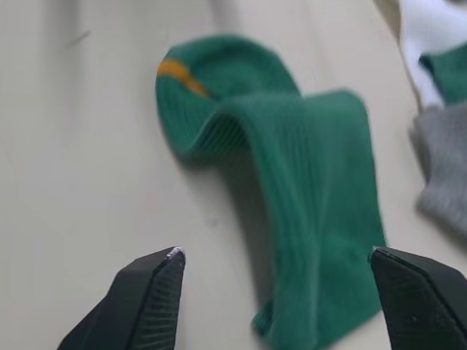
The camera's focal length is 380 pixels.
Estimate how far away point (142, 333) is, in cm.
6.8
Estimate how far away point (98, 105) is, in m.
0.17
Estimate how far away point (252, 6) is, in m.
0.23
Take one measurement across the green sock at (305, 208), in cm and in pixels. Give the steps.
Physical span ≈ 15.8 cm
Edges: (226, 36), (358, 324)
Span in the image = √((358 - 226)² + (324 - 36)²) = 317 px
